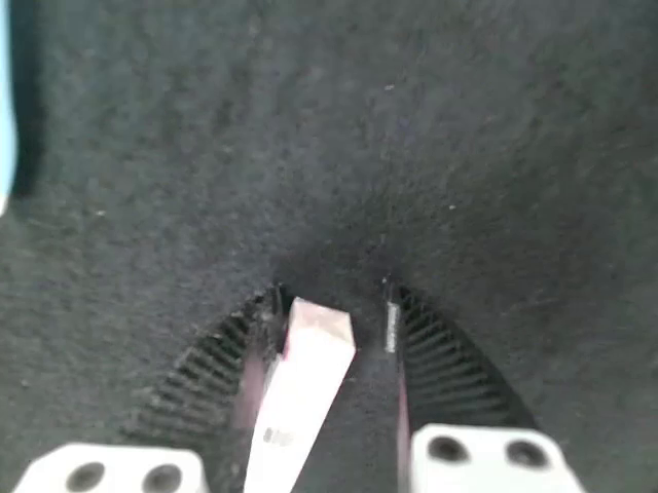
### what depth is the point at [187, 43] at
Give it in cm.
That's 9.4 cm.

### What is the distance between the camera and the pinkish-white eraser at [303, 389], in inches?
Around 4.9 in.

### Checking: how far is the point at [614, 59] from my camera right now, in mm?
Roughly 93 mm.

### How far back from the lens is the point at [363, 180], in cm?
The camera is 10.6 cm from the point at [363, 180].

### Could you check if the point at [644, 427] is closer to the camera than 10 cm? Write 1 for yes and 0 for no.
0

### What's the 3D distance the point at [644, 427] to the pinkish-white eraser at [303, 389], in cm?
Just about 10.3 cm.

